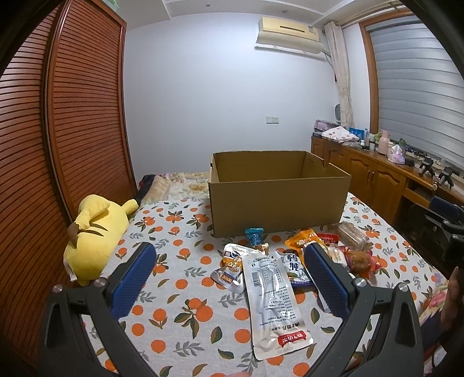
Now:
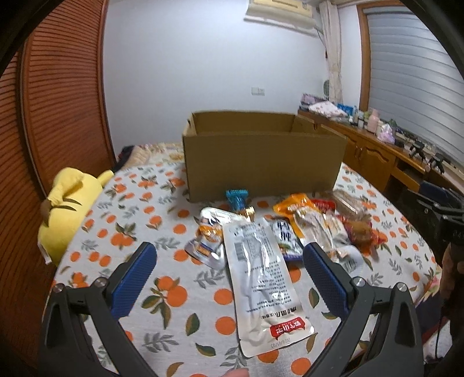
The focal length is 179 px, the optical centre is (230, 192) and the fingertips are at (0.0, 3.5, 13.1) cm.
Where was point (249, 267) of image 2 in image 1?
[263, 291]
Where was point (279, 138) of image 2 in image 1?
[290, 182]
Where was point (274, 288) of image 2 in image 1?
[282, 307]
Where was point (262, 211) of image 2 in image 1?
[275, 245]
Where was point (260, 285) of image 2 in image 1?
[271, 305]
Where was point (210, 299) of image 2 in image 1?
[231, 316]
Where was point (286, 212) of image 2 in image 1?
[295, 246]
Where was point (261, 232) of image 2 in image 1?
[273, 263]
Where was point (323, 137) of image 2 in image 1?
[330, 177]
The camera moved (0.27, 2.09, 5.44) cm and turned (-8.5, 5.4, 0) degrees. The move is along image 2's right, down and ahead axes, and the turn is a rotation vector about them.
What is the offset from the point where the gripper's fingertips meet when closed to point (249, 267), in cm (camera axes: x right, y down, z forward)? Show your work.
In image 1: (263, 291)
Lens distortion: too large to triangulate
Depth ≈ 18.4 cm
Right of the camera ≈ 2.1 cm
Down from the camera ≈ 8.3 cm
From the fingertips = (right, down, depth) - fingertips = (2.1, 8.3, 18.4) - (0.0, 3.5, 13.1) = (2.1, 4.8, 5.3) cm
Would closing now pinch that exact spot? no
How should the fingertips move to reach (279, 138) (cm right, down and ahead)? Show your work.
In image 1: (290, 182)
Lens distortion: too large to triangulate
Depth ≈ 26.1 cm
Right of the camera ≈ 7.5 cm
Down from the camera ≈ -8.4 cm
From the fingertips = (right, down, depth) - fingertips = (7.5, -8.4, 26.1) - (0.0, 3.5, 13.1) = (7.5, -11.9, 13.0) cm
Would closing now pinch that exact spot? no
